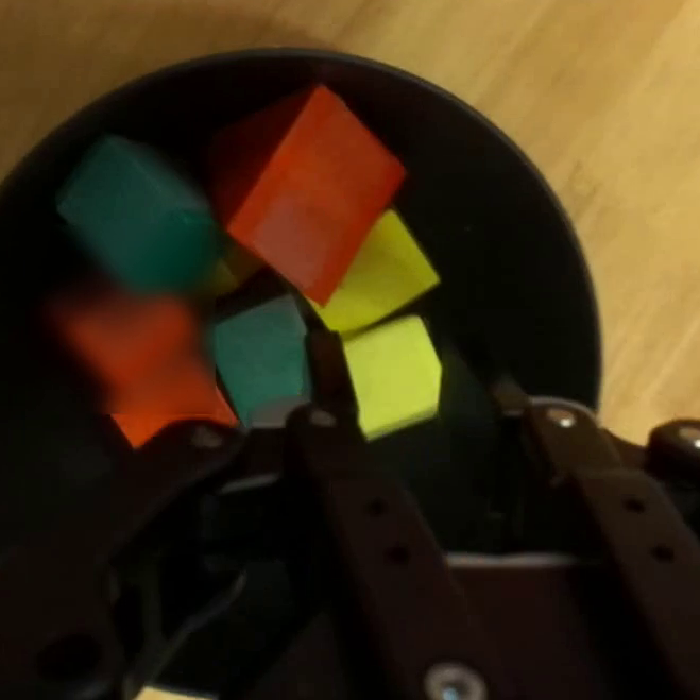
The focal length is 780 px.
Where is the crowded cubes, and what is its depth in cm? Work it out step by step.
Location: (318, 194)
Endpoints: (232, 126), (369, 233)
Span in pixels = sqrt((369 - 232)**2 + (233 - 126)**2) = 174 px
True span ~ 4.4 cm
Distance from the camera = focal length * true span / span in pixels = 780 * 4.4 / 174 = 19.7 cm
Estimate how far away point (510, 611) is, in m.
0.088
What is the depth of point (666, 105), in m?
0.262
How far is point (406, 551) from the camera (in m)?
0.088
